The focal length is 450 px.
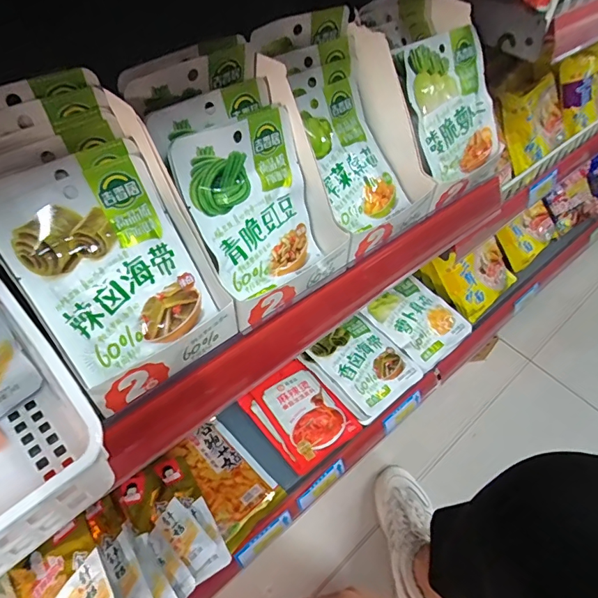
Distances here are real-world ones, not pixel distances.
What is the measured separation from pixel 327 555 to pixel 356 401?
0.28m

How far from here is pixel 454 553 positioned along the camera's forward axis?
0.49 m

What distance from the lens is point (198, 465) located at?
0.64 meters

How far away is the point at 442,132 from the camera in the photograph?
0.42 metres

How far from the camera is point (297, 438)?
0.68 m

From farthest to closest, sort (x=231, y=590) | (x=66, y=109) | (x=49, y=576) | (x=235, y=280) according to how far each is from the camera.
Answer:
(x=231, y=590), (x=49, y=576), (x=235, y=280), (x=66, y=109)

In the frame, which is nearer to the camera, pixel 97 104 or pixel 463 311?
pixel 97 104

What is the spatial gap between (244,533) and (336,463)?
0.17 meters

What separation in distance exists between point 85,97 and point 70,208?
0.08 meters

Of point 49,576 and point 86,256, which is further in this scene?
point 49,576

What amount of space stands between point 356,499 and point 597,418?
0.54 m

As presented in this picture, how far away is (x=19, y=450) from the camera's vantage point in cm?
27.4

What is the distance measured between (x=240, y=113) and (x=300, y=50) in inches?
4.06

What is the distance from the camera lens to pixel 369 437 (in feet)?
2.32

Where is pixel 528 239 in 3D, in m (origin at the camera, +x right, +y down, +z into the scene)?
(0.473, -0.123, 0.917)

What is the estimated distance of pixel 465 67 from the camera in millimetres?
428

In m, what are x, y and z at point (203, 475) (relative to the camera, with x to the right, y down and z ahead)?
(-0.136, 0.250, 0.631)

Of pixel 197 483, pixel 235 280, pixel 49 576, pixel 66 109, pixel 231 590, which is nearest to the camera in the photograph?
pixel 66 109

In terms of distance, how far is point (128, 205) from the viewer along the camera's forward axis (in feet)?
1.06

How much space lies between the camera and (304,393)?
2.394 feet

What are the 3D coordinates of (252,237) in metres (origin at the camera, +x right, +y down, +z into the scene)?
(-0.037, -0.049, 0.357)

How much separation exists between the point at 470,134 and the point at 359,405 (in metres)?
0.43
